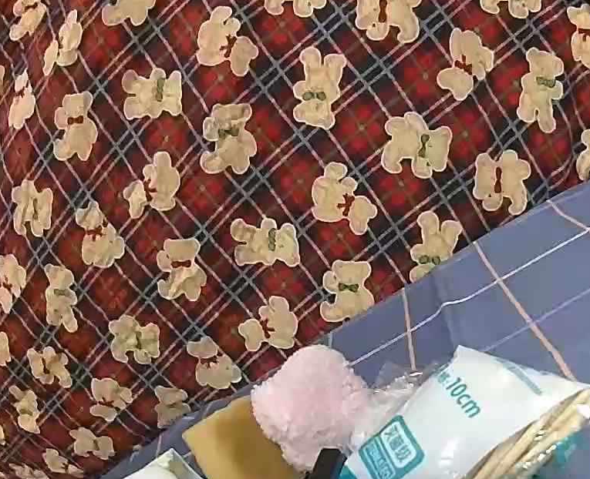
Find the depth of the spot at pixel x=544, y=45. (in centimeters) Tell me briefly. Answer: Around 40.7cm.
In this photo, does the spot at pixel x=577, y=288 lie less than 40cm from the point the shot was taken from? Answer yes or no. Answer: yes
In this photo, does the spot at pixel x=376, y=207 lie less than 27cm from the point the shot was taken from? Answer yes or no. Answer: no
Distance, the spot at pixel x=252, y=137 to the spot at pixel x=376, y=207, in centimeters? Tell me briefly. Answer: Somewhere around 14.7cm.
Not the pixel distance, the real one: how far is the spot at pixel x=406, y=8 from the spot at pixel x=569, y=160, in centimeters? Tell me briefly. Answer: approx 22.8cm
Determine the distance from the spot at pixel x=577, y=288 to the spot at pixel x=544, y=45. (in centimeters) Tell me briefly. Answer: Around 28.0cm, point to point.
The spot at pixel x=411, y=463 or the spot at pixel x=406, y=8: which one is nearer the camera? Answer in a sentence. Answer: The spot at pixel x=411, y=463 is the nearer one.
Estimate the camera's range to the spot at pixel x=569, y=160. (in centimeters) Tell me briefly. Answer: Maybe 42.7cm.
